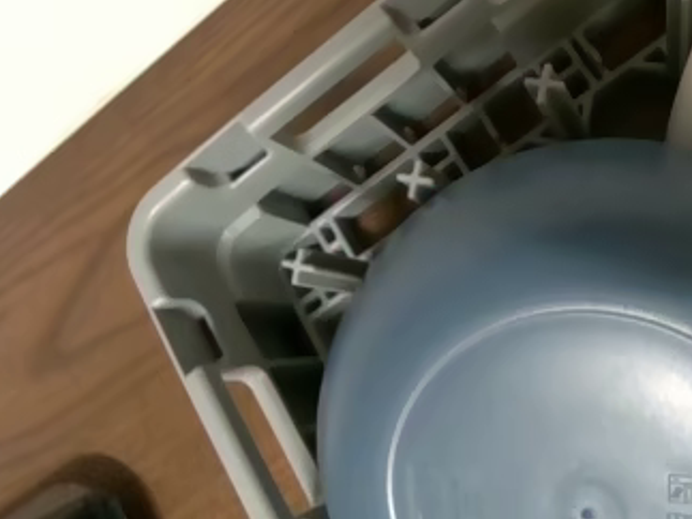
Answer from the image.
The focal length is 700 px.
What's the distance to the spot at (498, 354) from the camera position? No need to be exact. -> Around 18 cm.
When you look at this photo, can you tell me which of the two, the spot at (474, 151) or the spot at (365, 464), is positioned farther away from the camera that took it? -> The spot at (474, 151).
In this picture, how far from the camera is the spot at (628, 494)? No need to be exact. -> Around 17 cm.
How far are the spot at (498, 354) and the spot at (628, 494) from each other? No need to be exact. -> Around 5 cm.
Would the spot at (405, 5) be more than 50 cm from the camera in this shot? -> No.
The spot at (118, 151) vs the spot at (549, 211), which is nearer the lens? -> The spot at (549, 211).
How far would I have to move to get from the spot at (549, 211) to the spot at (405, 5) in a straight line? No need to be exact. -> Around 10 cm.
